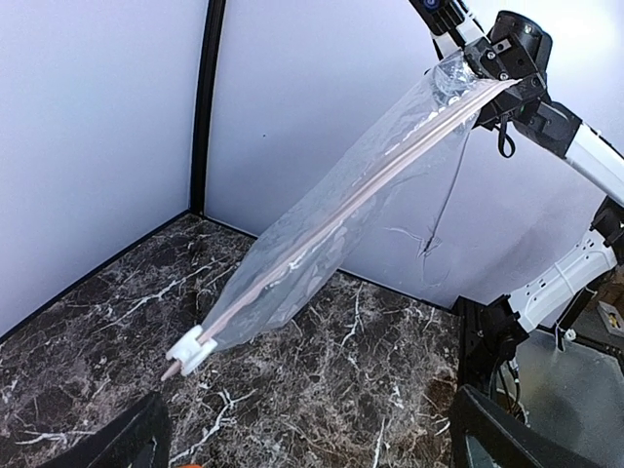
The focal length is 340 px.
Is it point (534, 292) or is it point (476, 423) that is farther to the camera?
point (534, 292)

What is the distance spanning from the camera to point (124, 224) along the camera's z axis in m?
0.658

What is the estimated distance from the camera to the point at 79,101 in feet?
1.460

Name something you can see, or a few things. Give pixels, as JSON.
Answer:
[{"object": "pink zipper", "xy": [361, 190]}]

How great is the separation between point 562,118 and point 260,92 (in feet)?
1.979

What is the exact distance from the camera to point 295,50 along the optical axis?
0.631 m

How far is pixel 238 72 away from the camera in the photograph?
70.1cm

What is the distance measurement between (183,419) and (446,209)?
2.037ft

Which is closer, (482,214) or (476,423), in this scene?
(476,423)

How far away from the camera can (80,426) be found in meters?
0.325

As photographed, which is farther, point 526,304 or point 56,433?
point 526,304

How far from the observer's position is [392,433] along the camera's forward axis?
41.7 cm

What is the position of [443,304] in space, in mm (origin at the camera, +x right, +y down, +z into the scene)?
(342, 170, 760)

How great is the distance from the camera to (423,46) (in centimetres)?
53.6

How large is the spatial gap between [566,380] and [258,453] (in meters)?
0.650

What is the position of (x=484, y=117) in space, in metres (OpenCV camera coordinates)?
(0.149, -0.097, 0.236)

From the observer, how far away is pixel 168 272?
62.7 cm

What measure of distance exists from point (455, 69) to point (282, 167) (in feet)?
1.955
